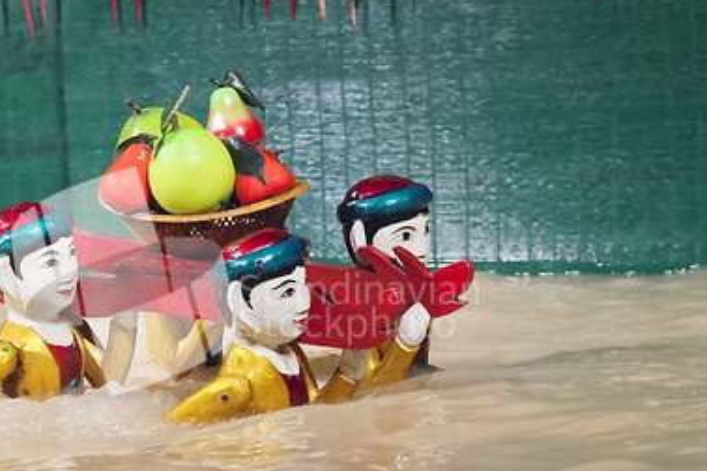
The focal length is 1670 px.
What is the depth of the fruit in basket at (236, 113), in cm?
630.1
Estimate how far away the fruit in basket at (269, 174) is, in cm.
548.4
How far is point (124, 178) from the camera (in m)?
5.54
